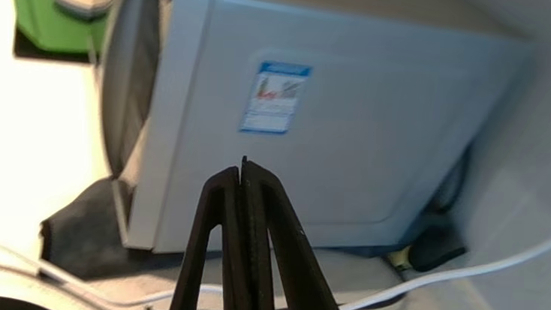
[request] Please tell me the depth of the silver microwave located at (305, 100) as seen from the camera.
[reply] About 43.1 cm from the camera.
[request] What's the as-the-crow-flies distance from the surface at (513, 164) to the silver microwave located at (305, 100)?
[reply] It comes to 24.3 cm.
[request] what is distance between the surface at (546, 48) and the surface at (406, 220)
[reply] 22.2 cm
[request] Depth check: which is nearer the camera, the surface at (68, 29) or the surface at (546, 48)?
[reply] The closer one is the surface at (546, 48).
